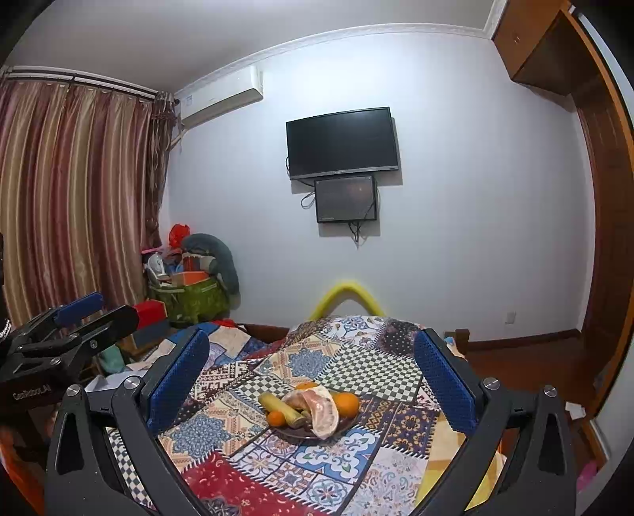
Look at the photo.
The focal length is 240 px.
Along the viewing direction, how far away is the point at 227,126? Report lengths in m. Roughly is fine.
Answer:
Maybe 1.77 m.
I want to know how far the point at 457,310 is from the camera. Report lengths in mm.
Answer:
I'd estimate 1460 mm.
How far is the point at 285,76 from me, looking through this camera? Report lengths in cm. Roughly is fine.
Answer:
153 cm, roughly.
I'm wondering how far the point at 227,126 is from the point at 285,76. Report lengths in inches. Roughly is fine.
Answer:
They're about 25 in apart.
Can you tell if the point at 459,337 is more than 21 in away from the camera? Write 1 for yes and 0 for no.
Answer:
1
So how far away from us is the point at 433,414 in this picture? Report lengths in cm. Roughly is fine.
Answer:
Looks like 40 cm.
